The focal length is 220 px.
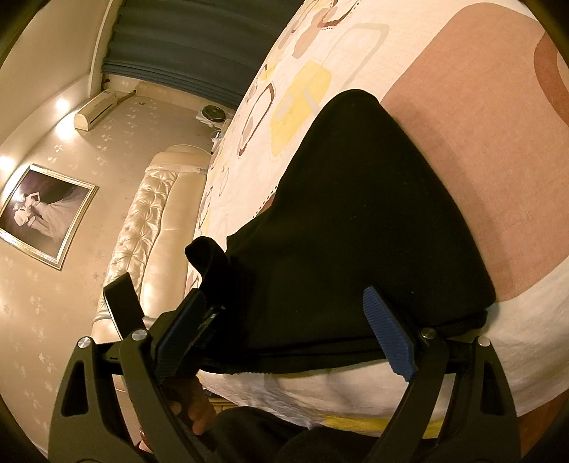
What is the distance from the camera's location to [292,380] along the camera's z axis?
0.571 ft

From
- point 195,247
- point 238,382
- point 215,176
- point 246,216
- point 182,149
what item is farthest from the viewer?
point 182,149

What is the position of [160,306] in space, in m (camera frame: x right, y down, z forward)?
(-0.705, 0.441, 1.042)

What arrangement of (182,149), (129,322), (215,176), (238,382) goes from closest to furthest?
1. (129,322)
2. (238,382)
3. (215,176)
4. (182,149)

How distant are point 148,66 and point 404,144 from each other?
352.7cm

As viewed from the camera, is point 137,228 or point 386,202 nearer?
point 386,202

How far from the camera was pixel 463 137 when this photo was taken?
0.089 m

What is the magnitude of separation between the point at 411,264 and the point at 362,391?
0.311 feet

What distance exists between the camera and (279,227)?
0.207 meters

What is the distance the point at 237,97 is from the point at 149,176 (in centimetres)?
178.6

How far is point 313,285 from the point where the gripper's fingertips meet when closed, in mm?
37

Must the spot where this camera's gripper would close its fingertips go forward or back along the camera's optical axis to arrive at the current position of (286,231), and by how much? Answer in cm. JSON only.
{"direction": "forward", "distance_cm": 6.7}

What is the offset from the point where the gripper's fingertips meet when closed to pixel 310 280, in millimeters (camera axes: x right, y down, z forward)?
(18, 3, 34)

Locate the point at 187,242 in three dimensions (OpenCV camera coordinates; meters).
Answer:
(-0.650, 0.090, 1.350)

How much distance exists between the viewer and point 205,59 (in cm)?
209.0

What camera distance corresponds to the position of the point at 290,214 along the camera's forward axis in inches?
7.69

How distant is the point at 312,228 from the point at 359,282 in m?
0.059

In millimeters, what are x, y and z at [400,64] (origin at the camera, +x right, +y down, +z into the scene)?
(108, -154, 141)

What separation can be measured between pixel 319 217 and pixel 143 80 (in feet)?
11.775

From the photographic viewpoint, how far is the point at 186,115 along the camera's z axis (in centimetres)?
266.5

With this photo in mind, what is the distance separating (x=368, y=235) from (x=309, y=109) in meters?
0.255

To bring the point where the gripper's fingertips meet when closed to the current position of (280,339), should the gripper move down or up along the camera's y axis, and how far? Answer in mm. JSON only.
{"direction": "down", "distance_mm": 55}

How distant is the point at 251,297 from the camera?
0.722 feet

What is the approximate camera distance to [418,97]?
0.123 metres

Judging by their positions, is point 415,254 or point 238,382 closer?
point 415,254

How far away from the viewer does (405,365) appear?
0.061m

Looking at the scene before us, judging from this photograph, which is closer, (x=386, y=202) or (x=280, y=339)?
(x=386, y=202)
